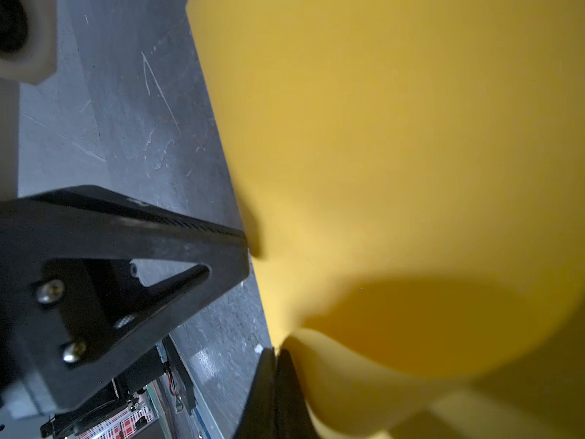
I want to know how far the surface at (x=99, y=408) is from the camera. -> approximately 12 inches
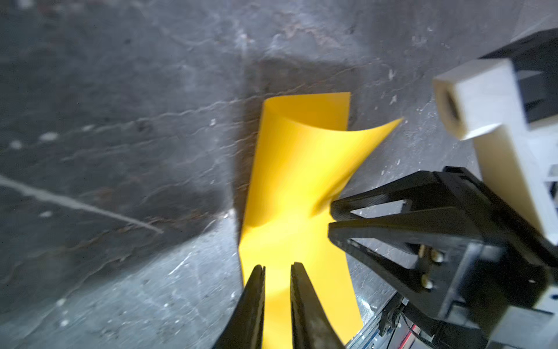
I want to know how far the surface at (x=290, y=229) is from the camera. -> approximately 6 inches
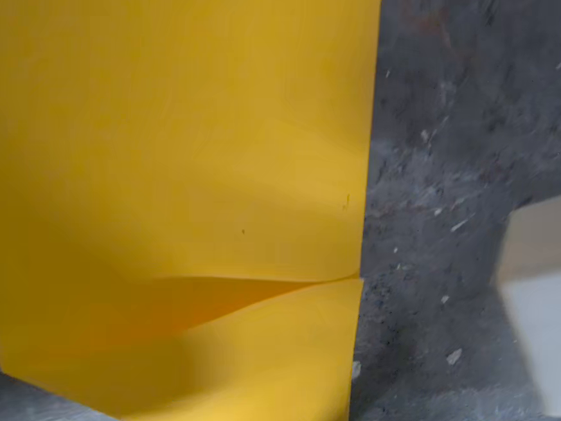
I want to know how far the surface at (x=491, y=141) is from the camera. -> approximately 6 inches
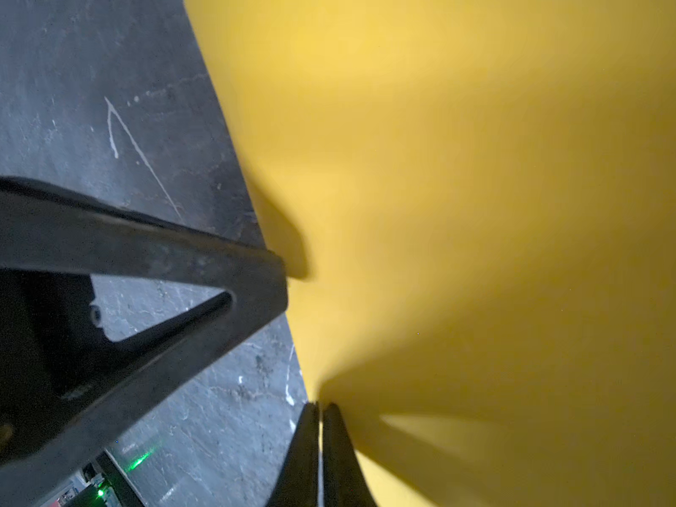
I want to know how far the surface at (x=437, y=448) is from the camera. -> approximately 3 inches
